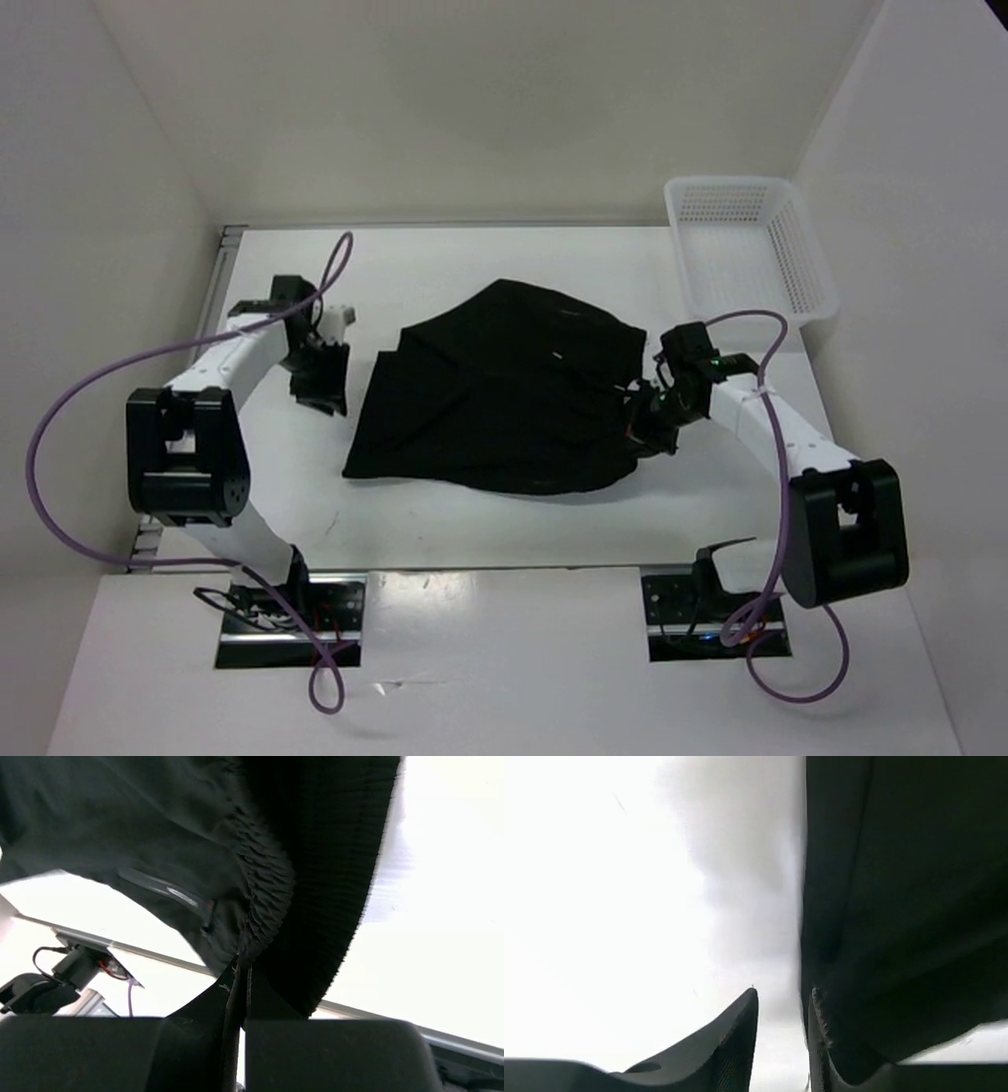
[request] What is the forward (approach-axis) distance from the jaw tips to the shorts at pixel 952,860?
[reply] 6.6 centimetres.
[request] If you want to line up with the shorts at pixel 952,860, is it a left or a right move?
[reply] Right.
